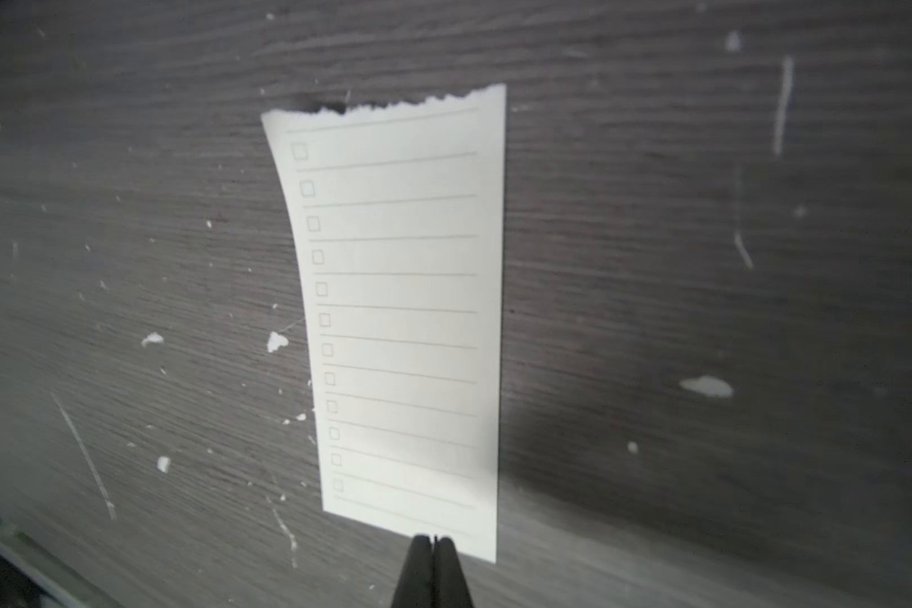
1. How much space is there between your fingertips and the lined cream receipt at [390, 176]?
approximately 10 centimetres
